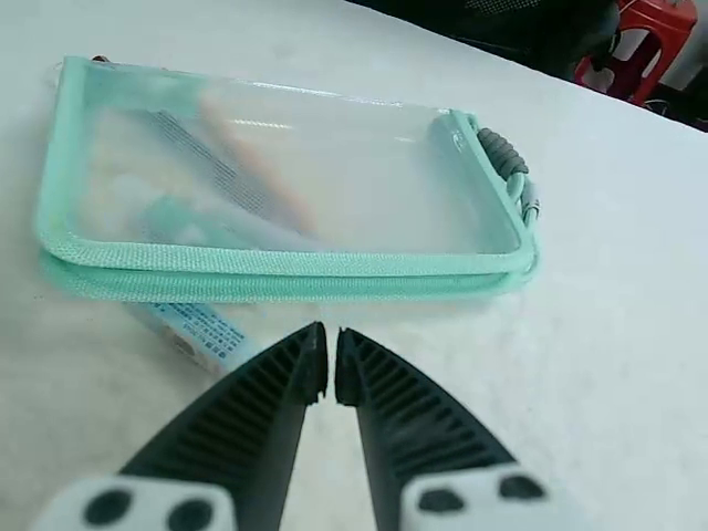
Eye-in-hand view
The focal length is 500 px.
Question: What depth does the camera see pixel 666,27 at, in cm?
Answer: Pixel 666,27 is at a depth of 138.4 centimeters.

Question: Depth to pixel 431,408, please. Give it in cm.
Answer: The depth of pixel 431,408 is 10.2 centimeters.

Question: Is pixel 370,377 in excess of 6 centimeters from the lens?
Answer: yes

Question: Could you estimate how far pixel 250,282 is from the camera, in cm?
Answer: From the viewpoint of this photo, pixel 250,282 is 18.4 centimeters away.

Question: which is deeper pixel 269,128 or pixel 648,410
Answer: Looking at pixel 269,128 and pixel 648,410, the one further back is pixel 269,128.

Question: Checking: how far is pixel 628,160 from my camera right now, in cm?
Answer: Measured from the camera, pixel 628,160 is 35.9 centimeters away.

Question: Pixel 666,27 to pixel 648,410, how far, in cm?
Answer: From pixel 666,27 to pixel 648,410 it is 153.7 centimeters.

